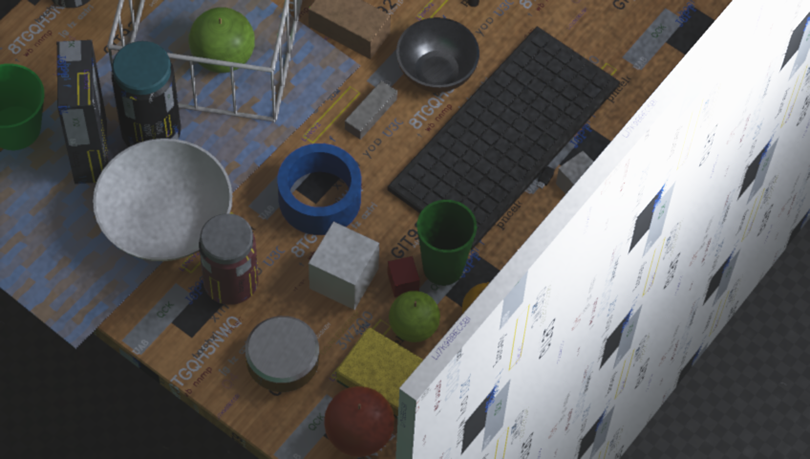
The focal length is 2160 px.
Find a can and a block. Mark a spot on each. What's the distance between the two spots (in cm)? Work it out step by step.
Can: pixel (282, 354), depth: about 248.0 cm
Block: pixel (371, 110), depth: about 265.4 cm
Offset across the image: about 30.5 cm
Depth offset = 265.4 - 248.0 = 17.4 cm
Straight-line distance = sqrt(offset across the image^2 + depth offset^2) = sqrt(30.5^2 + 17.4^2) = 35.1 cm
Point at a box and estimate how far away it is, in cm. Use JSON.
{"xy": [81, 110], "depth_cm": 247.1}
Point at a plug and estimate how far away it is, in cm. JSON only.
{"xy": [545, 177], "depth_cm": 263.3}
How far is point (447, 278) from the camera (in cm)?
254.5
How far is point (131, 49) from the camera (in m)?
2.530
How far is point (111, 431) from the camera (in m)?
3.256
